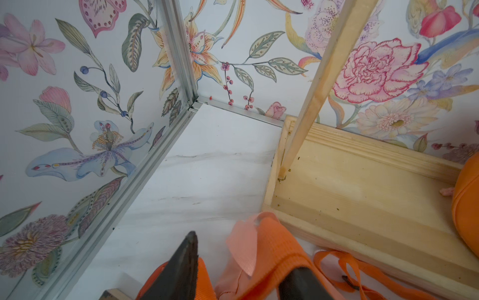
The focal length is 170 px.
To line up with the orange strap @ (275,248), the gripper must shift right.
